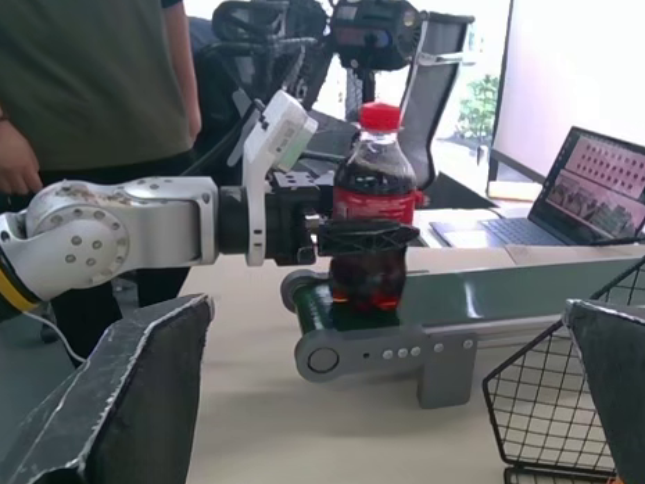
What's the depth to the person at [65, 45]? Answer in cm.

It's 92.8 cm away.

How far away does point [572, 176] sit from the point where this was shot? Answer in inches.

About 41.7 in from the camera.

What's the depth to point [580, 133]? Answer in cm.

I'd say 107.1 cm.

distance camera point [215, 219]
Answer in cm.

Roughly 37.1 cm.

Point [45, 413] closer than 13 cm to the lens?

yes

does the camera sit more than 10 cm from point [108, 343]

no

